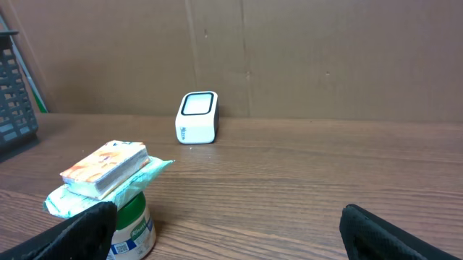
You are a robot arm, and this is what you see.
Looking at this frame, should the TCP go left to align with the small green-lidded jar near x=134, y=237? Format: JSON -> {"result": true}
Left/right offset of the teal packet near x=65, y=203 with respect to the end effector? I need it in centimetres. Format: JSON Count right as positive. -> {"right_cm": -16}
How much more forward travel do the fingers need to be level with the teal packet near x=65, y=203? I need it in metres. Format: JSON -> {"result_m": 0.11}
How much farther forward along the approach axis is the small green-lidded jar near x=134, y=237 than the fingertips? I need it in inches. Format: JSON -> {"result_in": 5}
